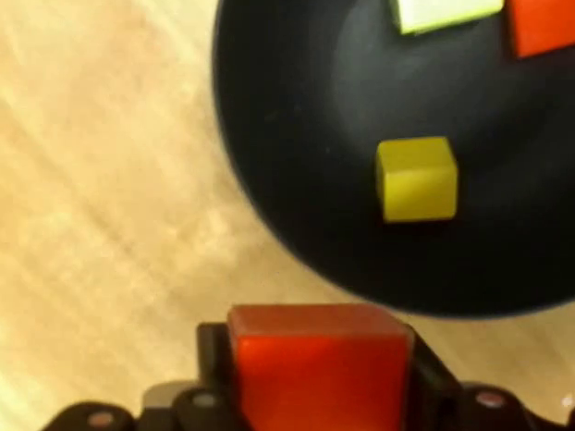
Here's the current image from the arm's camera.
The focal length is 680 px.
Reading the scene left to right like a line of text, which comes first, the darker yellow block seen at (418, 181) or the red block seen at (562, 12)?
Answer: the darker yellow block
When adding a border on one side to centre the red block seen at (562, 12), which side is left without a border, left or right?
Answer: left
For someone behind the camera facing the same way, is the darker yellow block seen at (418, 181) on their right-hand side?
Answer: yes
